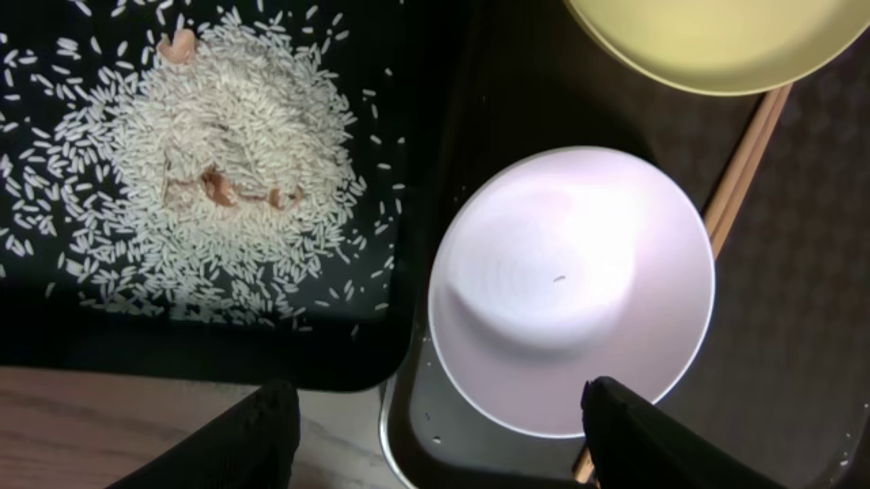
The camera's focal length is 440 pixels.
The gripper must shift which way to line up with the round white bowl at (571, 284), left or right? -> Right.
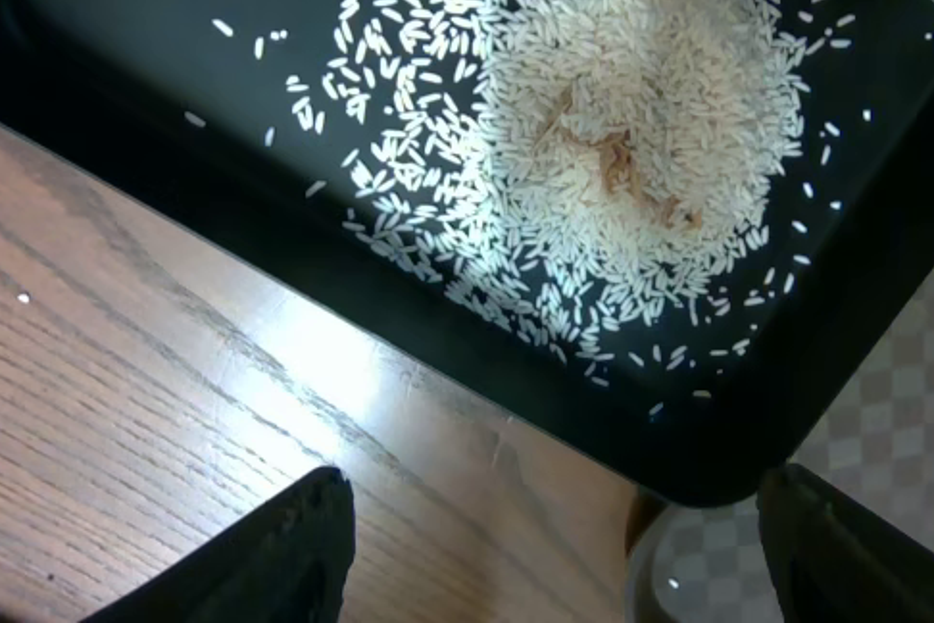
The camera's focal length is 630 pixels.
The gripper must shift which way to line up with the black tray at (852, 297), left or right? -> Right.
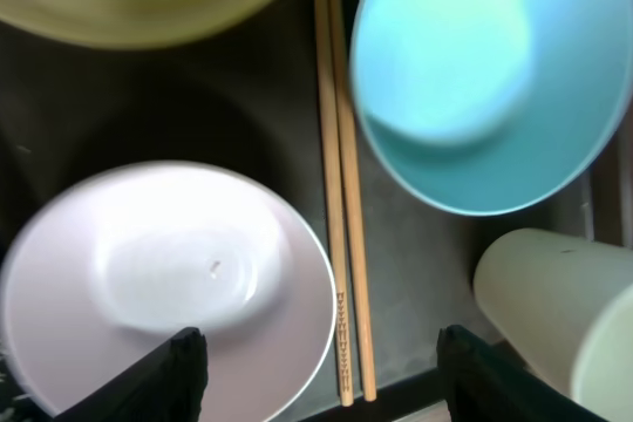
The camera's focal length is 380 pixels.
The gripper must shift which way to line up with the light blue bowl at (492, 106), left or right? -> Right.
